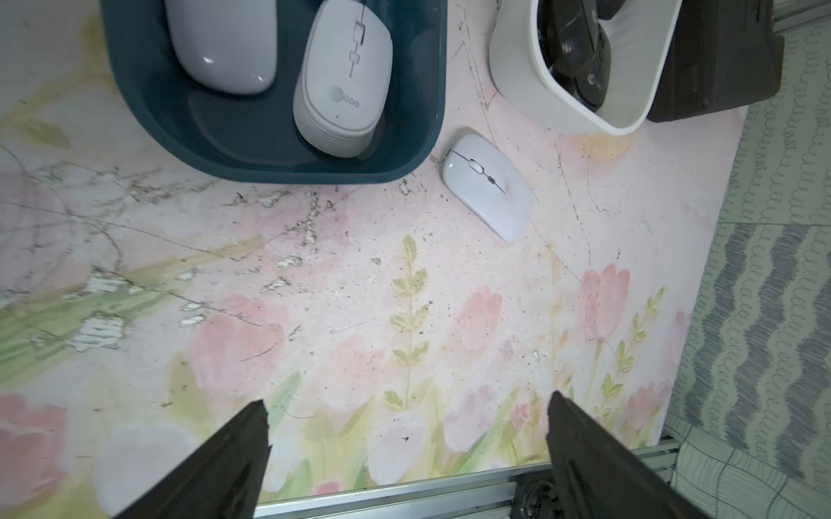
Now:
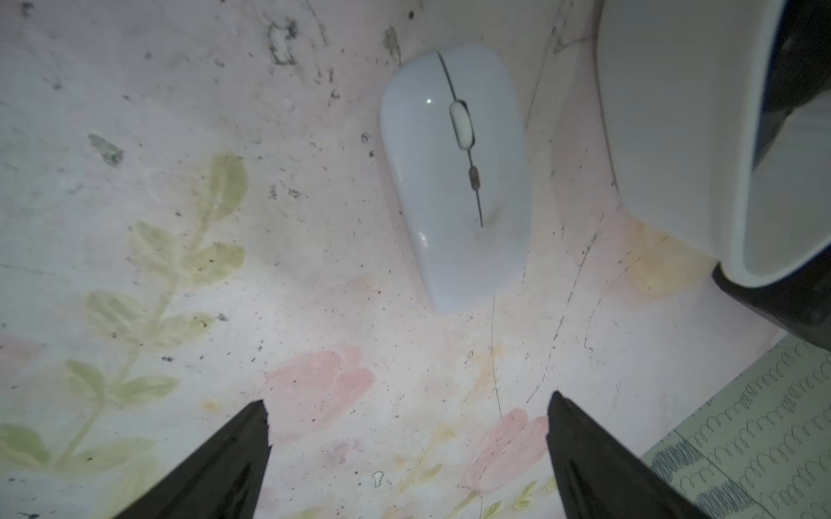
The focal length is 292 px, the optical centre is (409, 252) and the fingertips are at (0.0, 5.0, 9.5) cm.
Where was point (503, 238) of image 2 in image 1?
[516, 191]
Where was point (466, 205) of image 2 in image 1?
[494, 191]
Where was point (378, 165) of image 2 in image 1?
[452, 202]
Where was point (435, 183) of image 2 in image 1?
[479, 192]
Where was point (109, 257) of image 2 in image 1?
[389, 299]
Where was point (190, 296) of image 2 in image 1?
[417, 299]
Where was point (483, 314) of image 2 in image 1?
[530, 231]
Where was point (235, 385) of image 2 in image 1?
[448, 332]
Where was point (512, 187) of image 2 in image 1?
[506, 171]
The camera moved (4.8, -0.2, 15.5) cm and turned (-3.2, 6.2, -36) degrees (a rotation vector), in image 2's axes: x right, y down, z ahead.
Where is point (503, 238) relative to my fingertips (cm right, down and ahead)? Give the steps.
In image 1: (516, 191)
Lens distortion: small
With the camera's turn undone = (516, 191) rotated by (3.2, -6.2, 36) degrees = (503, 241)
Parallax in y = 241 - 238 = 3 px, too small to triangulate
Depth ~ 12.8 cm
Right of the camera = (x - centre x) * depth / focal length = (503 - 409) * 12.8 / 292 = 4.1 cm
Down from the camera = (y - centre y) * depth / focal length = (238 - 252) * 12.8 / 292 = -0.6 cm
Offset = (right, down, depth) - fingertips = (4.1, -0.6, 12.8) - (0.0, 5.0, 9.5) = (4.1, -5.6, 3.3) cm
Would the fingertips close on that exact spot? no
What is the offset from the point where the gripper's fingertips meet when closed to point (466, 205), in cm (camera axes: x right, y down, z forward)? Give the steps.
In image 1: (494, 191)
Lens distortion: small, but non-square pixels can throw off triangulation
Depth ~ 11.4 cm
Right of the camera = (x - centre x) * depth / focal length = (466 - 409) * 11.4 / 292 = 2.2 cm
Down from the camera = (y - centre y) * depth / focal length = (205 - 252) * 11.4 / 292 = -1.8 cm
Offset = (right, down, depth) - fingertips = (2.2, -1.8, 11.4) - (0.0, 5.0, 9.5) = (2.2, -6.8, 1.9) cm
Would the fingertips close on that exact spot? no
